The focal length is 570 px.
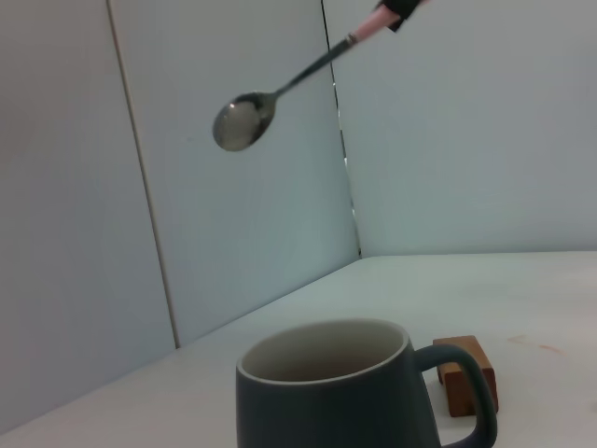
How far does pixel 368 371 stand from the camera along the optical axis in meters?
0.218

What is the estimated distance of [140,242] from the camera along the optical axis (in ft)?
1.856

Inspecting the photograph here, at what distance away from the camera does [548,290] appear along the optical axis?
571 millimetres

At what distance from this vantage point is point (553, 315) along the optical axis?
1.647 feet

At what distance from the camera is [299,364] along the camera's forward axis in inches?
10.45

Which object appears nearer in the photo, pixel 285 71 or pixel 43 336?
pixel 43 336

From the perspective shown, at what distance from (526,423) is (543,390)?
44 mm

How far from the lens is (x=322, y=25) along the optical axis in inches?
32.44

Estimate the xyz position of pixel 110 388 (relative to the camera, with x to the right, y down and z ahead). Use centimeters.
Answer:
(-16.6, 14.8, 52.2)

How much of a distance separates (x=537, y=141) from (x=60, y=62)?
546mm

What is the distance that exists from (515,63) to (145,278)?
0.504 meters

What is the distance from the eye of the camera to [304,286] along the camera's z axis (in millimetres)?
782

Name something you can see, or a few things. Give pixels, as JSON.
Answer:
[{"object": "spoon", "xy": [271, 102]}]

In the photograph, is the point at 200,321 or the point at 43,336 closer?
the point at 43,336

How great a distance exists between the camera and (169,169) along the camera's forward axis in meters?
0.594

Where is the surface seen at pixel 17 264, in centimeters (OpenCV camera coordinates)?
(-22.5, 3.1, 46.9)

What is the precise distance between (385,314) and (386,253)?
0.291 metres

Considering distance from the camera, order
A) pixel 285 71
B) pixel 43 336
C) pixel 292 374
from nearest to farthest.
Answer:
1. pixel 292 374
2. pixel 43 336
3. pixel 285 71
